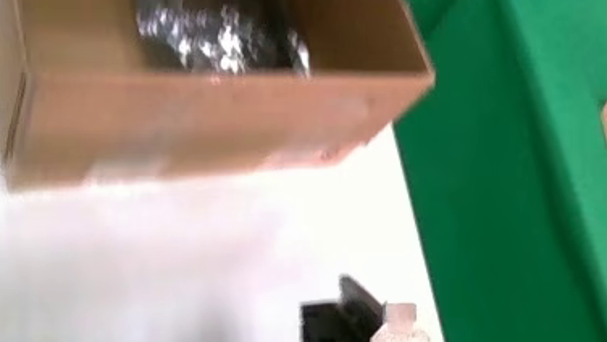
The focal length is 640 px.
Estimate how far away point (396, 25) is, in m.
0.55
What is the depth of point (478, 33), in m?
1.00
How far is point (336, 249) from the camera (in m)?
0.60
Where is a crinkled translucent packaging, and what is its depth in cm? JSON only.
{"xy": [209, 15], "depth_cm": 60.5}
